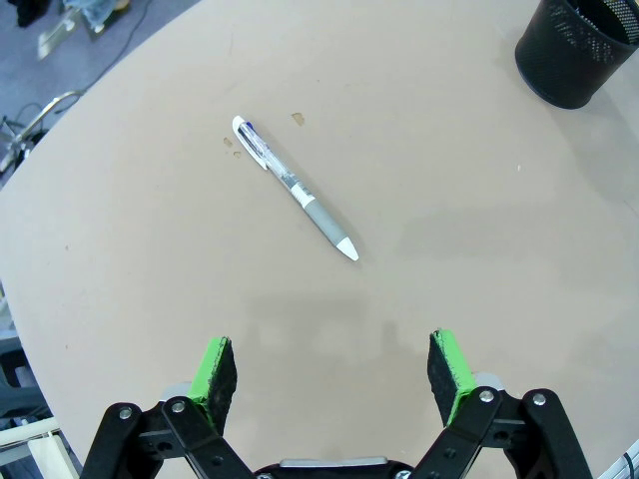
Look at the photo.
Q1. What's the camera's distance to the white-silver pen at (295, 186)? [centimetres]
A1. roughly 24.7 centimetres

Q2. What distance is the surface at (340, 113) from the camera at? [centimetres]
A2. roughly 25.7 centimetres

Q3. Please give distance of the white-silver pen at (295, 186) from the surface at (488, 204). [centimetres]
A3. roughly 13.6 centimetres

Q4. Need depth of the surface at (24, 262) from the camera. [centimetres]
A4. roughly 28.9 centimetres

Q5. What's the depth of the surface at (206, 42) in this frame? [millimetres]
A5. roughly 285 millimetres

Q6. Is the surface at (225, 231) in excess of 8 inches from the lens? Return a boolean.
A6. true

